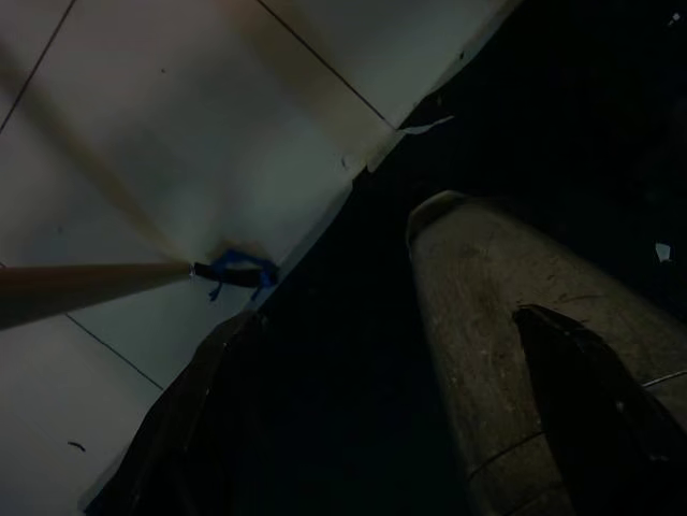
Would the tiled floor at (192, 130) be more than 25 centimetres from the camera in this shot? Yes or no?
Yes.
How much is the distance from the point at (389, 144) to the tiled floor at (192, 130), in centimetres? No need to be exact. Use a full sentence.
The 3D distance between the point at (389, 144) and the tiled floor at (192, 130) comes to 21 centimetres.
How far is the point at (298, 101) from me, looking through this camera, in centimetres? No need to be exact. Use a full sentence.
Seen from the camera, the point at (298, 101) lies at a depth of 44 centimetres.
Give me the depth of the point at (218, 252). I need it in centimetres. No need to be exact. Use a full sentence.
Measured from the camera, the point at (218, 252) is 47 centimetres away.
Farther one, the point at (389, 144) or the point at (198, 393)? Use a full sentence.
Comparing the point at (389, 144) with the point at (198, 393), the object at greater depth is the point at (389, 144).
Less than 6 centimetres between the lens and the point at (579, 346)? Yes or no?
No.
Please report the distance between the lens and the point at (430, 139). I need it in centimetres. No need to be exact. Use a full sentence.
The distance from the camera to the point at (430, 139) is 44 centimetres.
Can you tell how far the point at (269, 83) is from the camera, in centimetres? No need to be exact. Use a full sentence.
The distance from the camera to the point at (269, 83) comes out to 44 centimetres.
